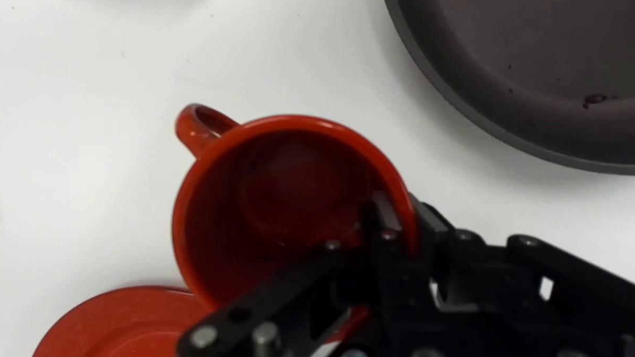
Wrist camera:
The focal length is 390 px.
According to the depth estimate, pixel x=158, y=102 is 30.9 cm from the camera.
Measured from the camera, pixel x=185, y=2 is 29.4 cm away.
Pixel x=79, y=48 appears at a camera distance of 31.0 cm.
